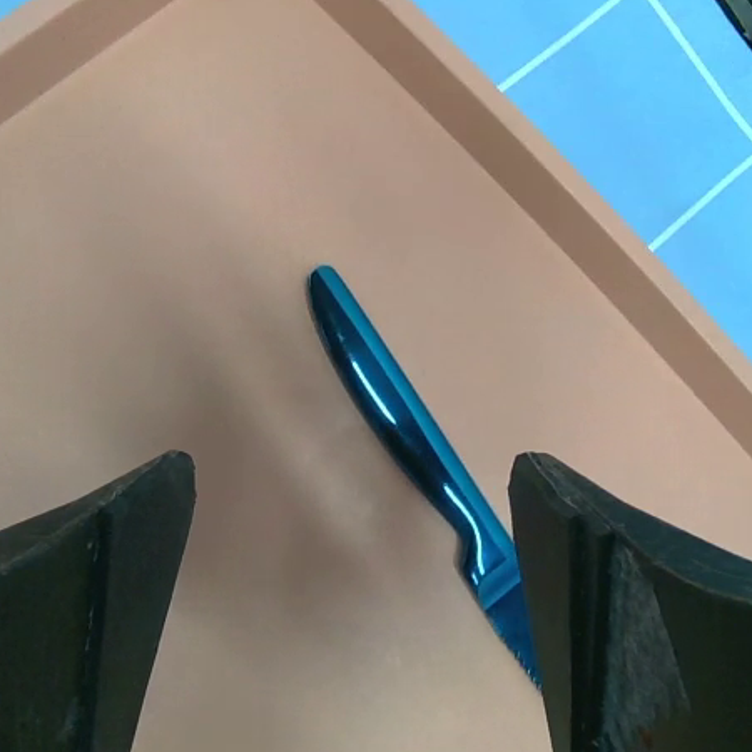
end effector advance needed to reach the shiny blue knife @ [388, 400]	4.3 centimeters
